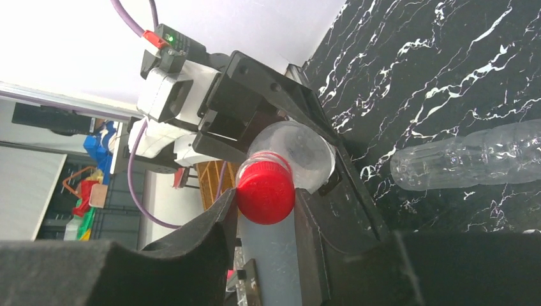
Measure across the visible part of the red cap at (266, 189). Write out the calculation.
Physical size ≈ 3.4 cm
Edges: (266, 161), (266, 224)
Apparent size = 224 − 161 = 63 px
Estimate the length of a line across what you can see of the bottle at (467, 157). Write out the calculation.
Physical size ≈ 5.8 cm
Edges: (464, 137), (472, 185)
Apparent size = √((472 − 464)² + (185 − 137)²) = 49 px
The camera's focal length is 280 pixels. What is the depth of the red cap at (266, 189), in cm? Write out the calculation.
Distance from the camera = focal length × physical size ÷ apparent size = 280 × 3.4 ÷ 63 = 15.1 cm
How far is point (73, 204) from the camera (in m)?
2.829
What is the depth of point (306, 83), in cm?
73.8
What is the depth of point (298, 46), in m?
0.778
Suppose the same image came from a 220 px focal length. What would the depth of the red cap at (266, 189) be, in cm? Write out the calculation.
Distance from the camera = focal length × physical size ÷ apparent size = 220 × 3.4 ÷ 63 = 11.9 cm
